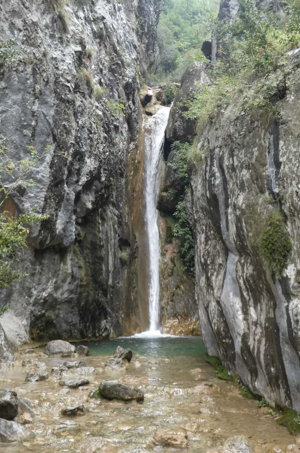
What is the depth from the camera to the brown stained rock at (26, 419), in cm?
539.1
